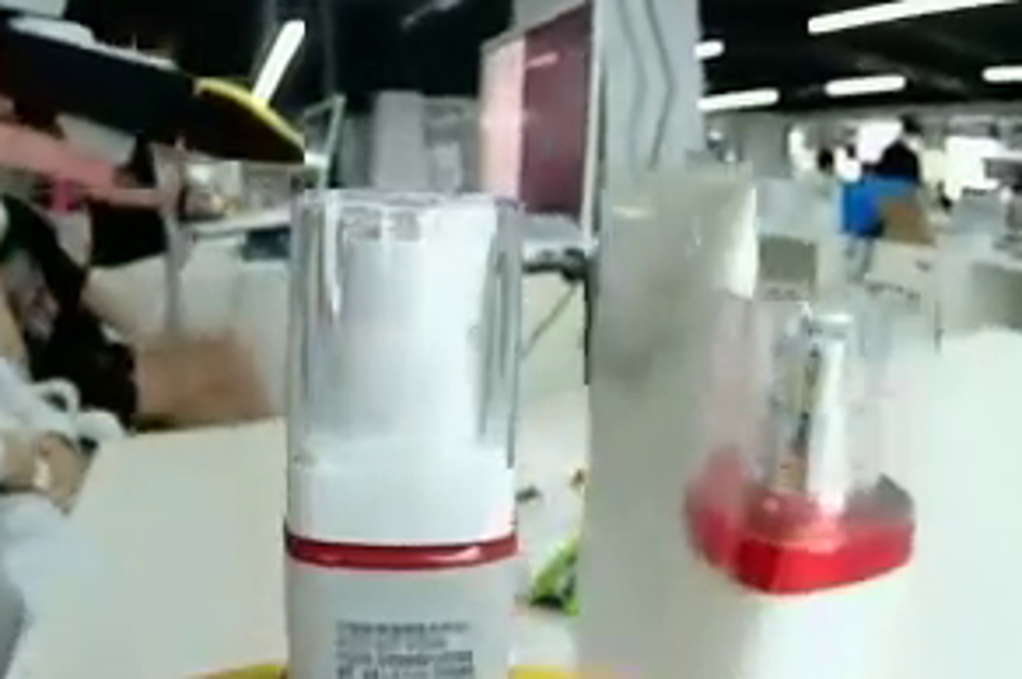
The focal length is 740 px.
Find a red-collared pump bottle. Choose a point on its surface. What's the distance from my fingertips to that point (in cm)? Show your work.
Where the fingertips would meet: at (464, 634), depth ~ 12.8 cm
Red-collared pump bottle: at (404, 281), depth ~ 8.1 cm
Forward = object depth - fingertip depth = 8.1 - 12.8 = -4.7 cm
Right of the fingertips ~ -1.1 cm
Down from the fingertips ~ -6.1 cm
Total distance = sqrt(forward**2 + right**2 + down**2) = sqrt((-4.7)**2 + (-1.1)**2 + (-6.1)**2) = 7.8 cm
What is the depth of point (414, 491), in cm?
8.3
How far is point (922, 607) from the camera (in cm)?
26.1
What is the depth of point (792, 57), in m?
4.868
